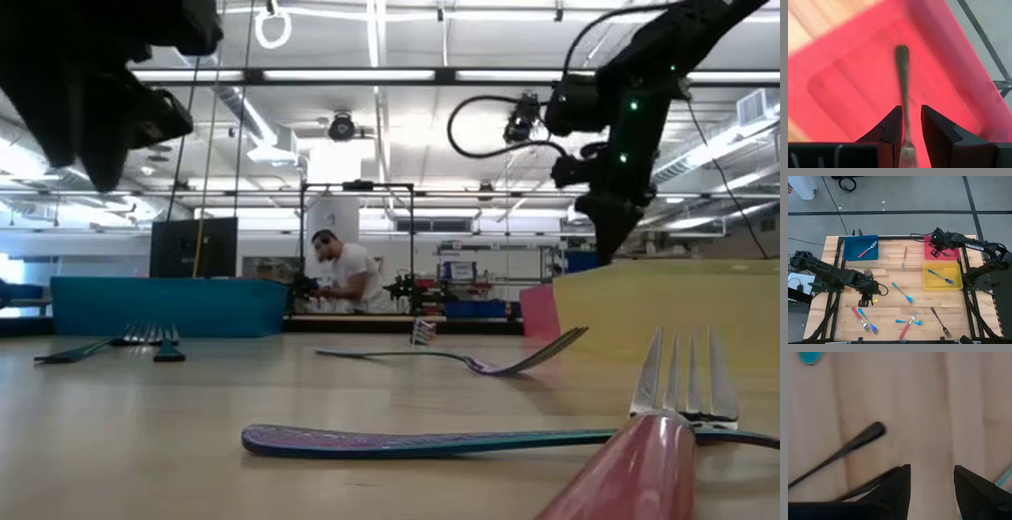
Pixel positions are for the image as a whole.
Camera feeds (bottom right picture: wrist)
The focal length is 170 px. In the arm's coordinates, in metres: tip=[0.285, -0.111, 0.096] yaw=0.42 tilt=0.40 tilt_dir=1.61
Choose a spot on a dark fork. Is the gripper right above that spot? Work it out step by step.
Dark fork: at (833, 456)
Going straight down, the gripper lands at: (916, 461)
Gap right in the picture ≈ -0.100 m
Gap up in the picture ≈ 0.009 m
Picture right, in the arm's axes = (cos(yaw), sin(yaw)) = (cos(0.42), sin(0.42)) = (0.913, 0.408)
Picture up, in the arm's axes = (-sin(yaw), cos(yaw)) = (-0.408, 0.913)
Move = gap right × picture right + gap up × picture up = -0.100 × (0.913, 0.408) + 0.009 × (-0.408, 0.913) = (-0.095, -0.033) m
New position = tip + move = (0.285, -0.111) + (-0.095, -0.033) = (0.190, -0.144) m
Length of the move = √((-0.095)² + (-0.033)²) = 0.101 m
Lined up (within 0.02 m)? 0.101 ≥ 0.02, so no
